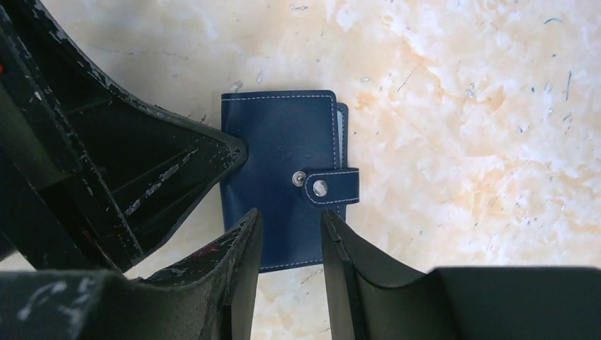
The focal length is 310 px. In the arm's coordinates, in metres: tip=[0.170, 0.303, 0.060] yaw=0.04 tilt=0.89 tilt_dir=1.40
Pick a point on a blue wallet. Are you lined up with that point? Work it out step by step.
Blue wallet: pixel (293, 180)
Spot straight below the gripper: (278, 205)
Gap right in the image ≈ 0.009 m
Gap up in the image ≈ 0.015 m
Image right, in the arm's axes = (cos(yaw), sin(yaw)) = (cos(0.04), sin(0.04)) = (0.999, 0.040)
Image up, in the arm's axes = (-sin(yaw), cos(yaw)) = (-0.040, 0.999)
Move = gap right * image right + gap up * image up = 0.009 * (0.999, 0.040) + 0.015 * (-0.040, 0.999) = (0.008, 0.015) m
Target = tip + move = (0.170, 0.303) + (0.008, 0.015) = (0.178, 0.318) m
Distance to move = sqrt(0.008^2 + 0.015^2) = 0.017 m
Lined up (within 0.02 m)? 0.017 < 0.02, so yes
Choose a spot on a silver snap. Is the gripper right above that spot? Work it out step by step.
Silver snap: pixel (319, 187)
Spot straight below the gripper: (278, 205)
Gap right in the image ≈ 0.023 m
Gap up in the image ≈ 0.011 m
Image right, in the arm's axes = (cos(yaw), sin(yaw)) = (cos(0.04), sin(0.04)) = (0.999, 0.040)
Image up, in the arm's axes = (-sin(yaw), cos(yaw)) = (-0.040, 0.999)
Move = gap right * image right + gap up * image up = 0.023 * (0.999, 0.040) + 0.011 * (-0.040, 0.999) = (0.023, 0.012) m
Target = tip + move = (0.170, 0.303) + (0.023, 0.012) = (0.193, 0.315) m
Distance to move = sqrt(0.023^2 + 0.012^2) = 0.026 m
Lined up (within 0.02 m)? 0.026 >= 0.02, so no
